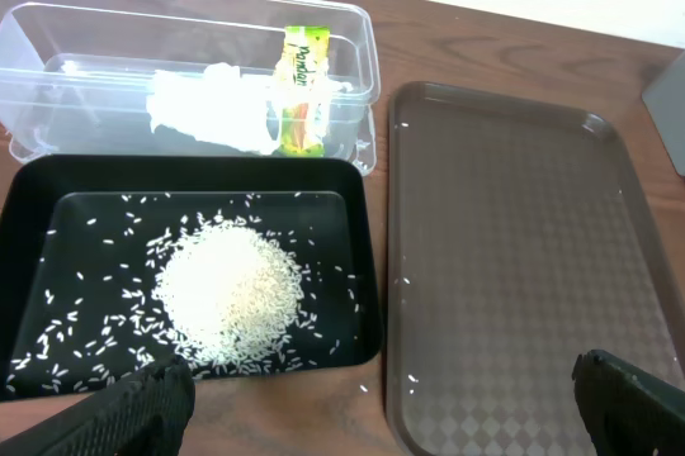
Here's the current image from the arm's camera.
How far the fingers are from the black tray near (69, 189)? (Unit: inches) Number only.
14.9
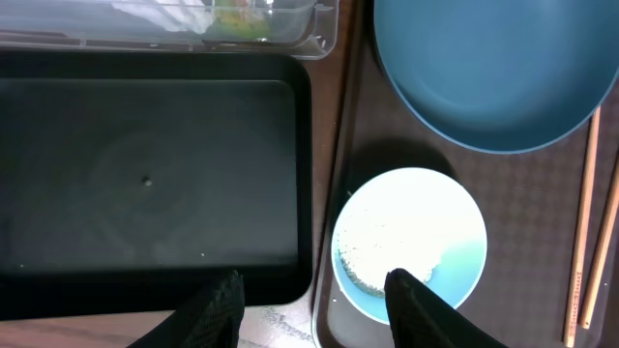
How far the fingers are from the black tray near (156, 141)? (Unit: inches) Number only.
8.5
